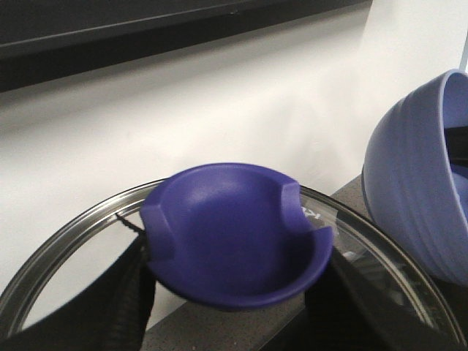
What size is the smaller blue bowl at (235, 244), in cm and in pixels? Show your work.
Physical span ~ 4.8 cm
Edges: (150, 249), (310, 223)
Apparent span = sqrt((310 - 150)**2 + (249 - 223)**2) = 162 px
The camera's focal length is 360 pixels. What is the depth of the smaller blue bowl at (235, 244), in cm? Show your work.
Distance from the camera = focal length * physical span / apparent span = 360 * 4.8 / 162 = 10.7 cm
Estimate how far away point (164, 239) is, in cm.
10.1
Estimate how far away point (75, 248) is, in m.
0.157
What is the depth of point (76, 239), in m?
0.157
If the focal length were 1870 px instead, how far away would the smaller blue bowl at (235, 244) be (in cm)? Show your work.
Distance from the camera = focal length * physical span / apparent span = 1870 * 4.8 / 162 = 55.4 cm
